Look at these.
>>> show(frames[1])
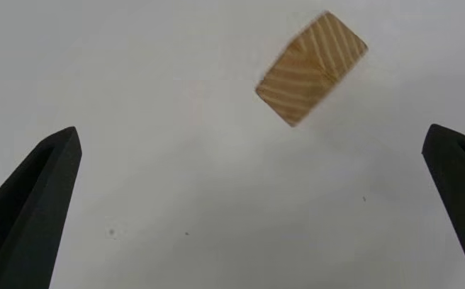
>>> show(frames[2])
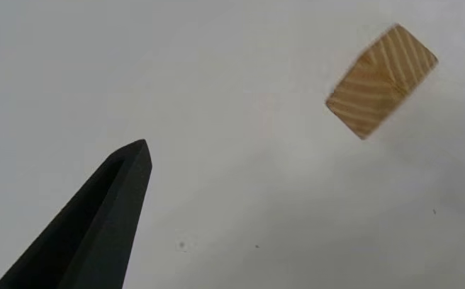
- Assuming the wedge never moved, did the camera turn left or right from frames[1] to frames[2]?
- left
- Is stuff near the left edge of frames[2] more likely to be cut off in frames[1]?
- yes
